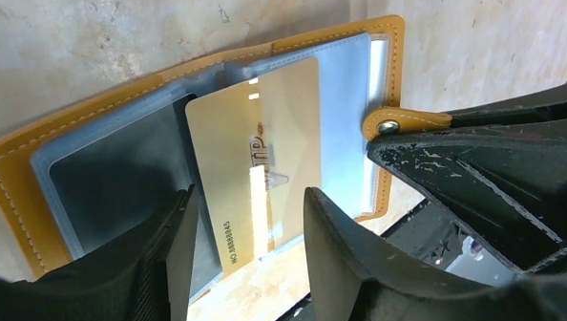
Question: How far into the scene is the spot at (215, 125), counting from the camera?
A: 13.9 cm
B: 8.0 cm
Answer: A

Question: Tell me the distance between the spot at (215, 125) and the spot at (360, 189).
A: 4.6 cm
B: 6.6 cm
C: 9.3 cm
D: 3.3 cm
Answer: C

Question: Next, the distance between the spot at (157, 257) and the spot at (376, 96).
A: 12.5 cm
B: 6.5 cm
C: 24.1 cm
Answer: A

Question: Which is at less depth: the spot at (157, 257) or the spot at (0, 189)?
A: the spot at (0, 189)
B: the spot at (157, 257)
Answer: B

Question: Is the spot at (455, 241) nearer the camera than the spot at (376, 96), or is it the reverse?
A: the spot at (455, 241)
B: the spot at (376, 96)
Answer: B

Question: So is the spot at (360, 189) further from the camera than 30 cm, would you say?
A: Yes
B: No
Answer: B

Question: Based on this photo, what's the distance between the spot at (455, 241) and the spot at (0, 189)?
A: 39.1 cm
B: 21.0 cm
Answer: A

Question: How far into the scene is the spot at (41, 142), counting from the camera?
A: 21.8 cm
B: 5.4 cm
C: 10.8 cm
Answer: C

